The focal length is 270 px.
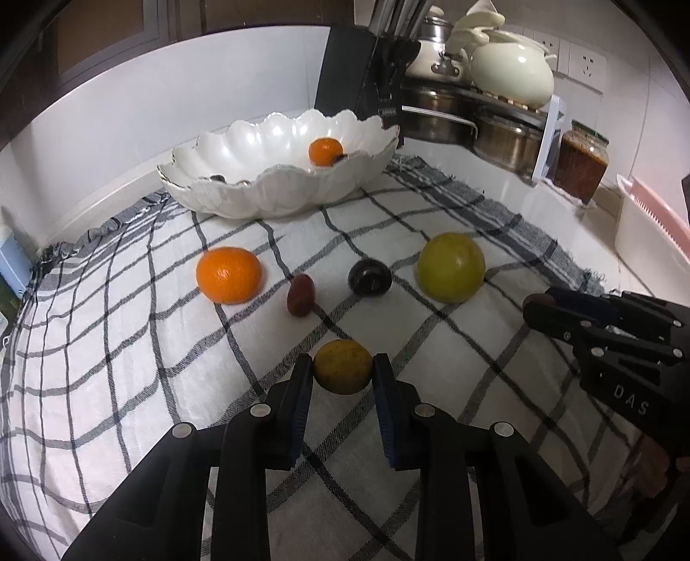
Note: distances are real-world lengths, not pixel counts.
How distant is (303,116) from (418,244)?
304 millimetres

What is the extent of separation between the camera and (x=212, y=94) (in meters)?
0.307

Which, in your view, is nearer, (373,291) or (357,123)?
(373,291)

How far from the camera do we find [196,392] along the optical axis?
0.135 m

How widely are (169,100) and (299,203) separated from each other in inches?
12.85

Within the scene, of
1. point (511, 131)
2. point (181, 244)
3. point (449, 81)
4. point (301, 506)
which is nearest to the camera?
point (301, 506)

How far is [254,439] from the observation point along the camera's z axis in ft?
0.199

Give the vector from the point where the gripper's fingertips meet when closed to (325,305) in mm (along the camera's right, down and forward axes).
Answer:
(-11, -27, 49)

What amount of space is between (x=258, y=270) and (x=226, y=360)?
0.064m

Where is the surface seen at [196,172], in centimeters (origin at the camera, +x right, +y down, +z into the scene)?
(-19.4, -16.2, 28.9)

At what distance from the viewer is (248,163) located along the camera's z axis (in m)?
0.343

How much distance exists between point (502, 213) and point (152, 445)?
1.244 ft

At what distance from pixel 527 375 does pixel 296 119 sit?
1.452ft

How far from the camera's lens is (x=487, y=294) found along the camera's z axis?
0.598ft

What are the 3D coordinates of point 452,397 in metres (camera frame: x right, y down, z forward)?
(0.062, 0.059, 0.132)

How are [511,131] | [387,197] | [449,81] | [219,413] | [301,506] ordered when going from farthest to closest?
[449,81] → [511,131] → [387,197] → [219,413] → [301,506]

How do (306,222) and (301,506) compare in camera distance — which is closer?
(301,506)

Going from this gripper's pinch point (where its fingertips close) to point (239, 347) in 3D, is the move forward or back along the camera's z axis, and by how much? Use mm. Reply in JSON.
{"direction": "forward", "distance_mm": 27}

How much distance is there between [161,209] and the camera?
296 mm

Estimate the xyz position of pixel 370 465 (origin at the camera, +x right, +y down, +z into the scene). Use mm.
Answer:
(14, 85, 111)

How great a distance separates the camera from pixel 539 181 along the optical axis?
0.335 metres

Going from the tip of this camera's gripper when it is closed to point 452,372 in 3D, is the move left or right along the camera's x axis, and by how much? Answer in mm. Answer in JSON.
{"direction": "right", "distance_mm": 66}

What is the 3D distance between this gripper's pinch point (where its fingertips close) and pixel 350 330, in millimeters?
37

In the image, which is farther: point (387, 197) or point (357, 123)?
point (357, 123)

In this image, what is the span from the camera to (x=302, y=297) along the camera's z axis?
0.558 ft

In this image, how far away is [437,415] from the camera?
71 mm

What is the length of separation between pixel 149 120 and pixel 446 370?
0.495 meters
